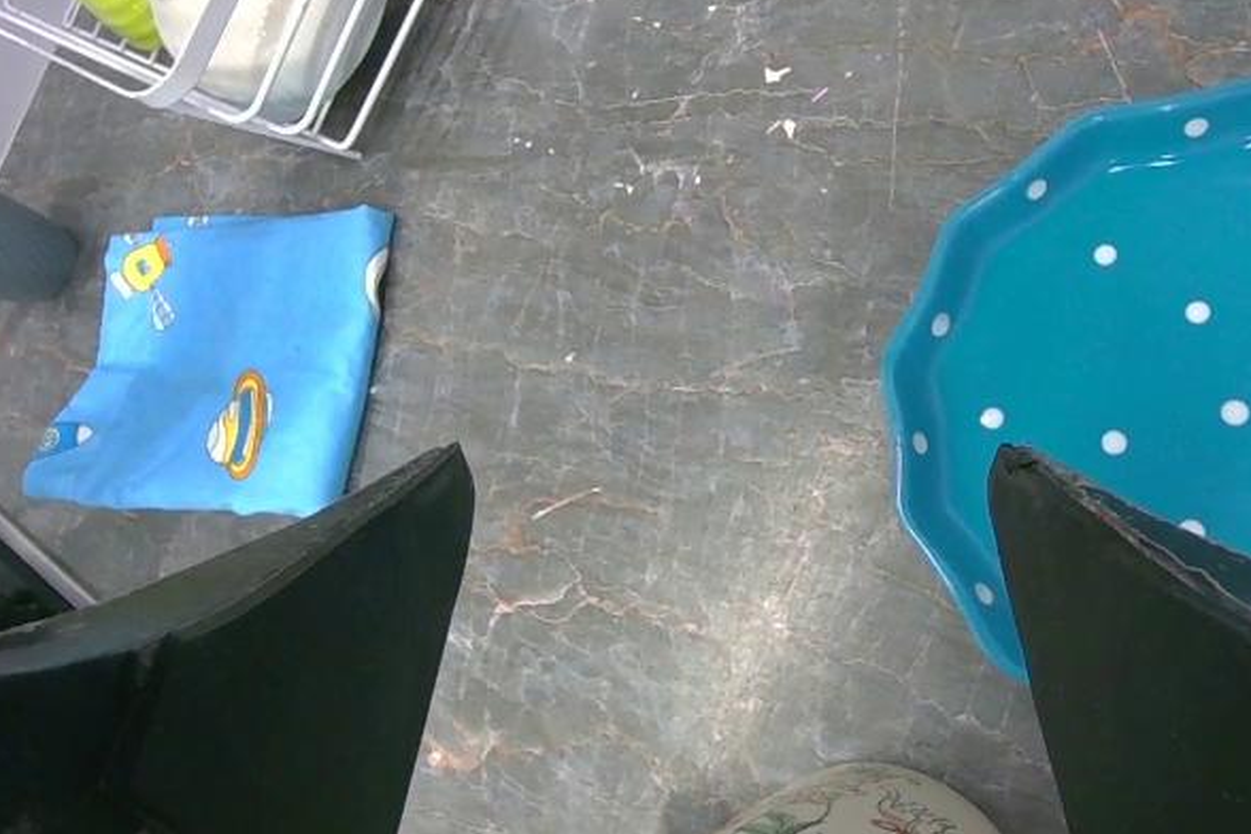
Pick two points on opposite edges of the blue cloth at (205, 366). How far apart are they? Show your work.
True size ≈ 14.3 cm
Edges: (186, 507), (226, 218)
Size in the image = √((226 − 186)² + (507 − 218)²) = 292 px
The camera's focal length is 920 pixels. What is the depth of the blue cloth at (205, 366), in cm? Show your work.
Distance from the camera = focal length × true size ÷ size in the image = 920 × 14.3 ÷ 292 = 45.1 cm
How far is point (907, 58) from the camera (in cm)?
34.7
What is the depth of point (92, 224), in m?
0.53
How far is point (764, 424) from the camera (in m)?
0.34
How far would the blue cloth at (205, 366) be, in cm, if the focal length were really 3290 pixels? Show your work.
Distance from the camera = focal length × true size ÷ size in the image = 3290 × 14.3 ÷ 292 = 161.1 cm
